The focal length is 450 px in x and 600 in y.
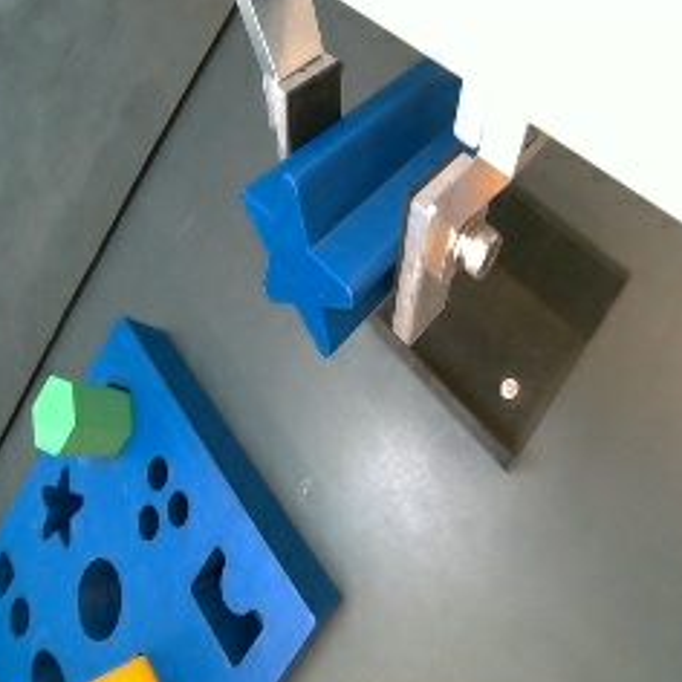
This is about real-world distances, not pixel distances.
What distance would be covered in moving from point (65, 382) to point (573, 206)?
347 millimetres

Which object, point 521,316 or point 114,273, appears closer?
point 521,316

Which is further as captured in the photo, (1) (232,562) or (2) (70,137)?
(2) (70,137)

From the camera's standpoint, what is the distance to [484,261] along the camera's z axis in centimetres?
10.6

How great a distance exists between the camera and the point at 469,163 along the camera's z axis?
0.349 feet

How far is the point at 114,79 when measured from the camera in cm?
39.7

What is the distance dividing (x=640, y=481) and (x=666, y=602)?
0.164ft

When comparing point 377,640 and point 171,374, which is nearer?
point 377,640

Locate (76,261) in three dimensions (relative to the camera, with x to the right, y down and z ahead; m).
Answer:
(-0.253, -0.057, 0.424)

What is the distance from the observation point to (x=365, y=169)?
135 millimetres

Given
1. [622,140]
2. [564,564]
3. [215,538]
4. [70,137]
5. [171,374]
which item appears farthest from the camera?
[70,137]

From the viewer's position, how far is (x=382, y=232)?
0.412ft

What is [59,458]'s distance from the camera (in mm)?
352

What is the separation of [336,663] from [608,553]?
7.11 inches

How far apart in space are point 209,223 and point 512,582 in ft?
1.033

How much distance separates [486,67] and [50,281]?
458 millimetres

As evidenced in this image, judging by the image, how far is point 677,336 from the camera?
270 mm

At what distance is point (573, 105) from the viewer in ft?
0.228

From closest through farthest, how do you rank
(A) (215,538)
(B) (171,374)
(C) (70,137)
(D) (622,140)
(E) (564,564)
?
1. (D) (622,140)
2. (E) (564,564)
3. (A) (215,538)
4. (B) (171,374)
5. (C) (70,137)

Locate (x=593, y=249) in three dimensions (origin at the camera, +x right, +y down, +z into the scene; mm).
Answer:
(143, -39, 259)

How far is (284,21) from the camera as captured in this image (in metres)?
0.125

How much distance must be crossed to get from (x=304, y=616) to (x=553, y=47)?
0.857ft

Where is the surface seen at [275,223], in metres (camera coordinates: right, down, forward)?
(-0.019, -0.025, 0.131)
